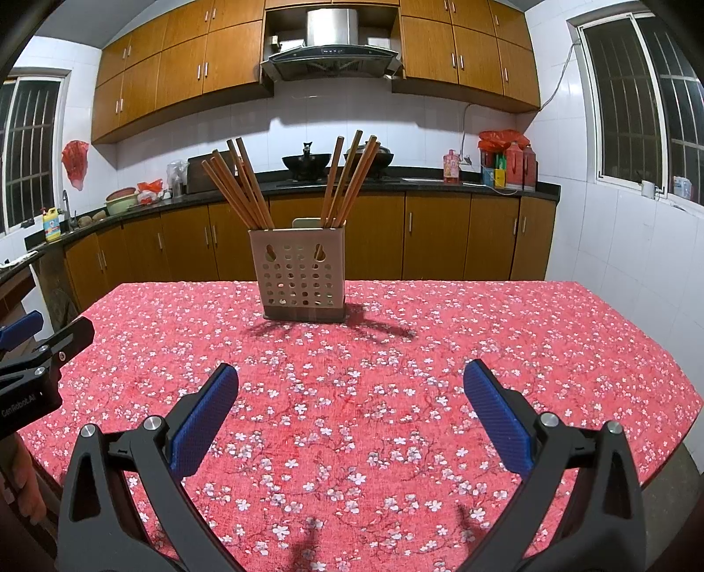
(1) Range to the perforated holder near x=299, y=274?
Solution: approximately 37.3 centimeters
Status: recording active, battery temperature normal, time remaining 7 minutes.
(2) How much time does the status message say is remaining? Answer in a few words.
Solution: 7 minutes
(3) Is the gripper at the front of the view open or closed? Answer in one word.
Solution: Open
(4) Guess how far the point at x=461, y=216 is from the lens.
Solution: approximately 148.1 centimeters
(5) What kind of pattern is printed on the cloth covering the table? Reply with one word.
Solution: Floral
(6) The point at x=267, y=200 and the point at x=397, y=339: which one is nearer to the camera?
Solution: the point at x=397, y=339
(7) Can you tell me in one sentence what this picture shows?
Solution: A gripper faces a table with a pink floral cloth and a holder of chopsticks, in a kitchen with wooden cabinets and a range hood.
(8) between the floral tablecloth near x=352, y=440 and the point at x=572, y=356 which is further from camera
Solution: the point at x=572, y=356
